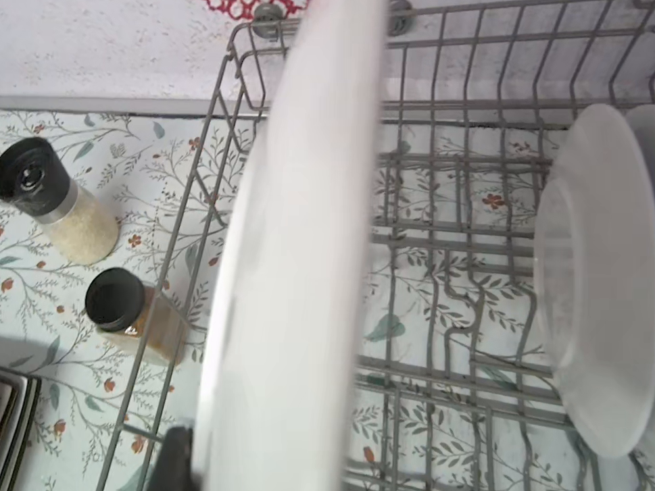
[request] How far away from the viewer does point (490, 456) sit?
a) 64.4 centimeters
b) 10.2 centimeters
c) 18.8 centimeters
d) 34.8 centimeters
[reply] d) 34.8 centimeters
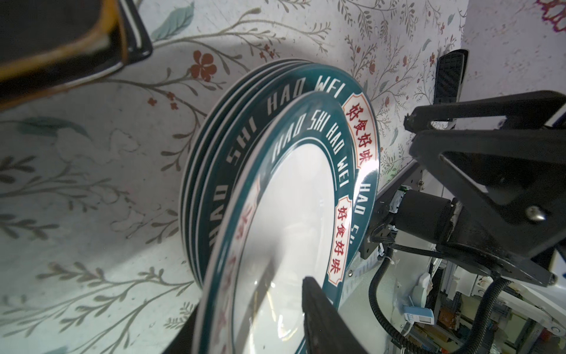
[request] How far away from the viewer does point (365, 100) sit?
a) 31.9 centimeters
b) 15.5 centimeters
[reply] b) 15.5 centimeters
